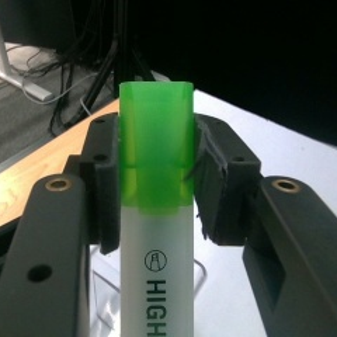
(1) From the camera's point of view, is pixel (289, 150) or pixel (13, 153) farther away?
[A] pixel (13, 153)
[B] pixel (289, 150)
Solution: [A] pixel (13, 153)
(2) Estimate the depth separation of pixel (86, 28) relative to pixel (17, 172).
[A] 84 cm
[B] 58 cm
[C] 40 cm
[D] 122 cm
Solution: [D] 122 cm
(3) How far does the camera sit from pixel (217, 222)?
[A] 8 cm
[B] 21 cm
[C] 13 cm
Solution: [A] 8 cm
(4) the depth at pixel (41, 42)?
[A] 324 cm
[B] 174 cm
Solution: [B] 174 cm
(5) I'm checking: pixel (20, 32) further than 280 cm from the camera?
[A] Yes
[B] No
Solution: [B] No
